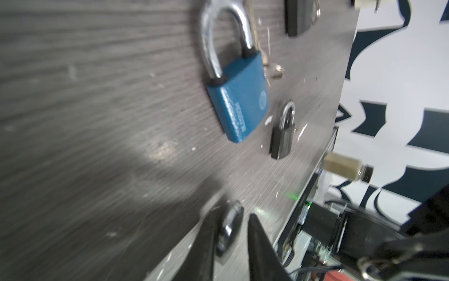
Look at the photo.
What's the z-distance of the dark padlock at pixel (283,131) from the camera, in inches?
I'd say 5.7 in.
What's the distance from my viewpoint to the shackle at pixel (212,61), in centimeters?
Roughly 6.8 cm from the viewpoint.
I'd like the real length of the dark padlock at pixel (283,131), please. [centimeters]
close to 5.0 cm
